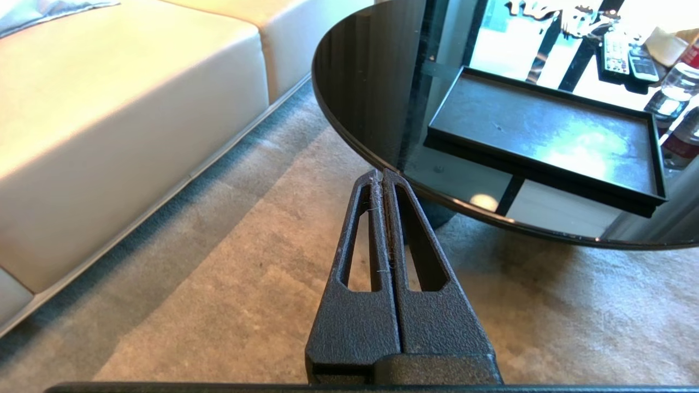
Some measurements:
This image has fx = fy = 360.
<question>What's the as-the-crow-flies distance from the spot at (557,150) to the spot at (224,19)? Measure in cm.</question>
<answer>Approximately 89.8 cm.</answer>
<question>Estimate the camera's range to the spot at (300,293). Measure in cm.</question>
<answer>87.6 cm or so.</answer>
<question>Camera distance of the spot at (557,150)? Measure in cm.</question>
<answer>Roughly 57.4 cm from the viewpoint.</answer>
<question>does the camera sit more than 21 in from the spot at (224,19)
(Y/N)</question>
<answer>Y.</answer>
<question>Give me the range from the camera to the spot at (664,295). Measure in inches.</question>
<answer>That's 35.6 in.</answer>
